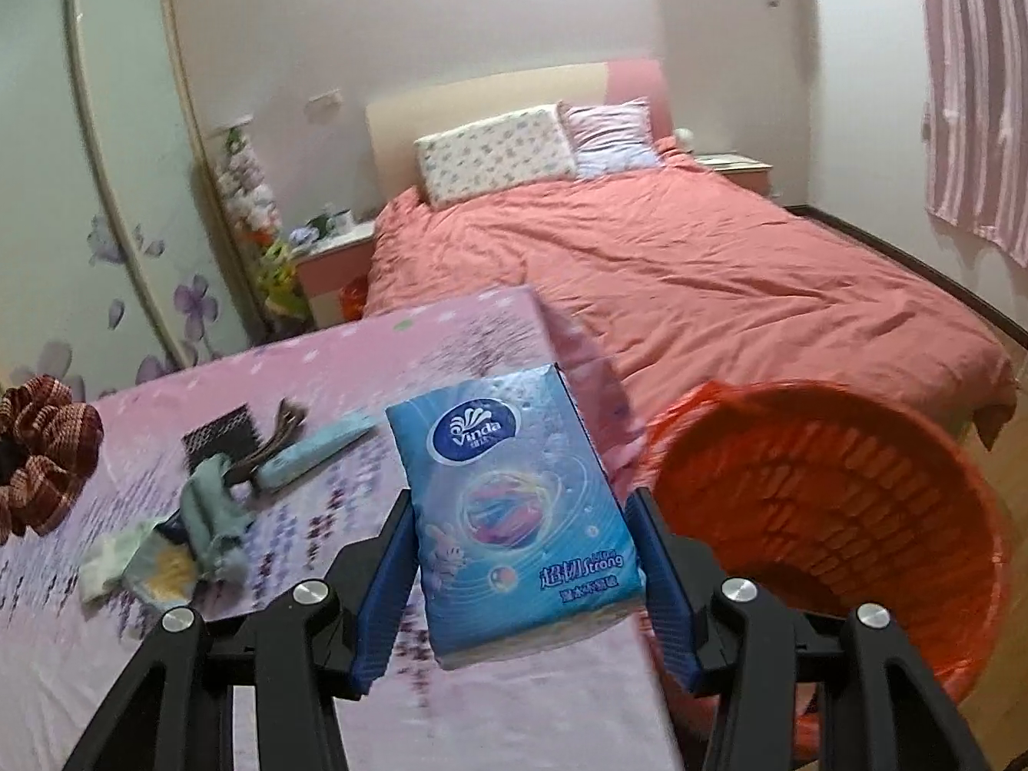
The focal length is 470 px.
1. To grab the black patterned card near (222, 432) from the side while staying clear of the blue Vinda tissue pack, approach from its right or left side, camera's view?
Left.
2. If you had to point to where the teal cloth near (210, 513) isn't, would you point right or left of centre?
Right.
3. Would the teal cloth near (210, 513) be cut away before the middle if you cropped the photo bit by bit from its left side?
Yes.
4. Would the blue Vinda tissue pack need a longer hook than the black patterned card near (222, 432) to pull it in to the camera?
No.
5. Pick the item nearer the photo's right edge: the blue Vinda tissue pack or the black patterned card near (222, 432)?
The blue Vinda tissue pack.
